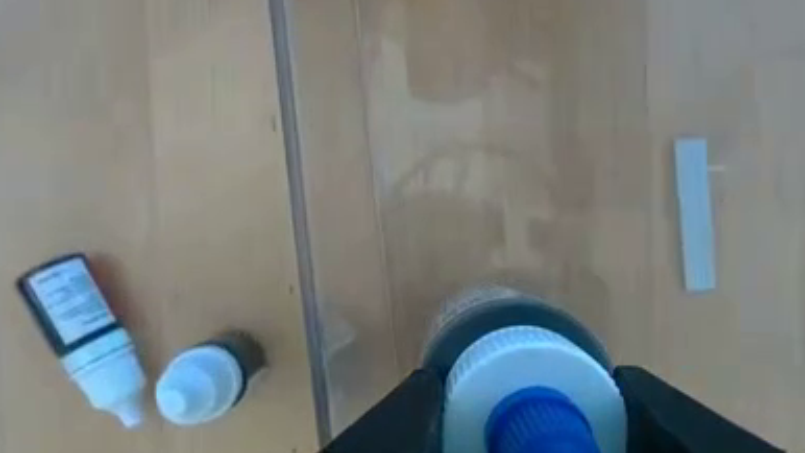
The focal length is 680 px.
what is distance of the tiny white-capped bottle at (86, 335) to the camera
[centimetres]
That's 17.4 centimetres.
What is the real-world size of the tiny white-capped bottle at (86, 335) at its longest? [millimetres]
I'd say 48 millimetres.
